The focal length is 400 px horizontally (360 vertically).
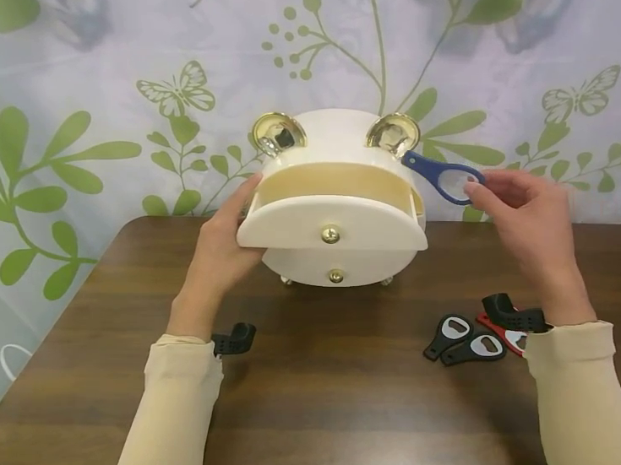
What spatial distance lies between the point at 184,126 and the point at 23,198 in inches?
10.15

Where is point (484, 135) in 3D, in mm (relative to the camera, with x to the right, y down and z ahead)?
(270, -169, 604)

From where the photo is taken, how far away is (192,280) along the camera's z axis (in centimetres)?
43.7

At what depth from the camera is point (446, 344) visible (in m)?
0.519

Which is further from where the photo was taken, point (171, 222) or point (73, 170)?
point (171, 222)

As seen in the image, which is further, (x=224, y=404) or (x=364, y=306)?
(x=364, y=306)

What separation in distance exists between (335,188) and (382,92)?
0.226 m

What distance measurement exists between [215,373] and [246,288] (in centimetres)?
22.1

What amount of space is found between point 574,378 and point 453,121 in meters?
0.434

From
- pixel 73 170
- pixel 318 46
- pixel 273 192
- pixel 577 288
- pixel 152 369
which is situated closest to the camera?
pixel 577 288

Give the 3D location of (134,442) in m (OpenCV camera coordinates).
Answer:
(-0.160, 0.213, 0.368)

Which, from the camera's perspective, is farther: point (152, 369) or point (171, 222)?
point (171, 222)

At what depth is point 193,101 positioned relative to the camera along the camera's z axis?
65.5 centimetres

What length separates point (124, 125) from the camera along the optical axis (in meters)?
0.692

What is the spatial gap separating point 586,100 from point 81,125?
2.542ft

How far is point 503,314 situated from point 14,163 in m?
0.665

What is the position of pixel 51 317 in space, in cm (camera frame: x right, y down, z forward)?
(-38.0, 14.1, 62.0)

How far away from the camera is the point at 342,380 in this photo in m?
0.488

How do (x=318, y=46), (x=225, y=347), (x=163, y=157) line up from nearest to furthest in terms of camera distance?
(x=225, y=347)
(x=318, y=46)
(x=163, y=157)

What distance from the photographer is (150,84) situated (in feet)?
2.120

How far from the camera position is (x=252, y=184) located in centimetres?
46.7

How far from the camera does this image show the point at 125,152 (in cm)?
72.1

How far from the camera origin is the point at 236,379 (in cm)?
50.0
